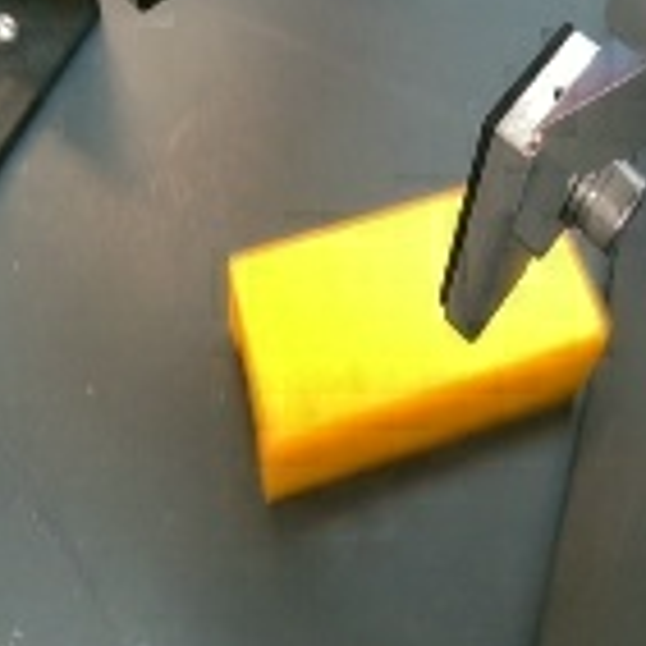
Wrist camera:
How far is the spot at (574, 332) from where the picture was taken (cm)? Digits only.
20.5
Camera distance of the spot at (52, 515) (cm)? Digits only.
20.2
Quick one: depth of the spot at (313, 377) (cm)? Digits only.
19.3
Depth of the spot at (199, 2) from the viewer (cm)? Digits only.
28.9
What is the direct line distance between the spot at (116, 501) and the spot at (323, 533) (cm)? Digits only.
5.9
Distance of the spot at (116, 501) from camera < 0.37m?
Yes.
